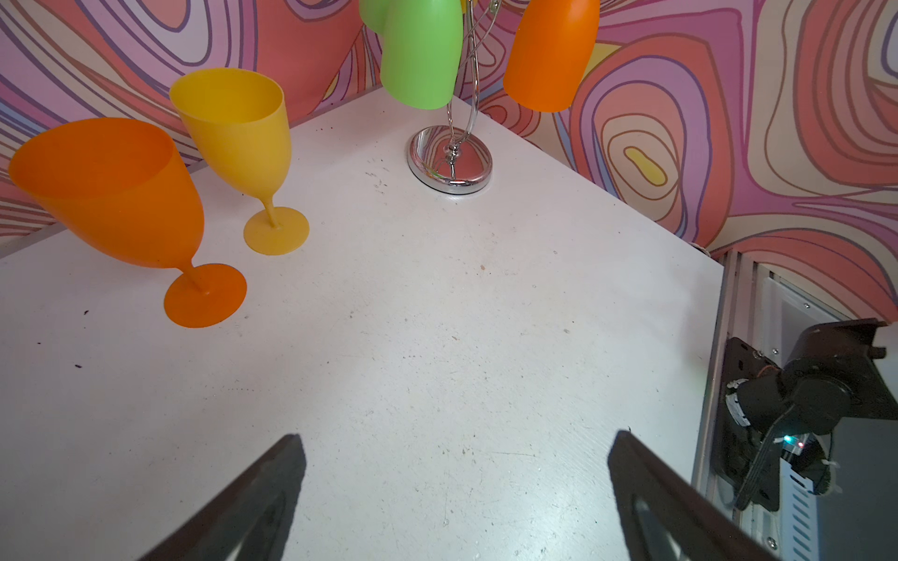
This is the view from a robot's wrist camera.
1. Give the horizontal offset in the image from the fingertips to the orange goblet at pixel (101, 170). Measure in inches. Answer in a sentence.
The left-right offset of the orange goblet at pixel (101, 170) with respect to the end effector is 10.3 inches left.
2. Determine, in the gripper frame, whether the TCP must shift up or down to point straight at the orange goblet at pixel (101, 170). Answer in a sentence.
In the tool frame, pointing straight at the orange goblet at pixel (101, 170) requires the gripper to move up.
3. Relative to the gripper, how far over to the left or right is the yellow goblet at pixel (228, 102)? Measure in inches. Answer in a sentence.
To line the gripper up with the yellow goblet at pixel (228, 102), it needs to move 8.2 inches left.
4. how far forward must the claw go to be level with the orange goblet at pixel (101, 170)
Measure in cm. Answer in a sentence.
Along where the gripper points, the separation between its tips and the orange goblet at pixel (101, 170) is 18.7 centimeters.
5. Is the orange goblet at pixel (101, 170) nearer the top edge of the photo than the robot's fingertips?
Yes.
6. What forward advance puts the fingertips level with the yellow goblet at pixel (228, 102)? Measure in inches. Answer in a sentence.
Depth-wise, along the approach, the yellow goblet at pixel (228, 102) lies in front of the fingers by 10.9 inches.
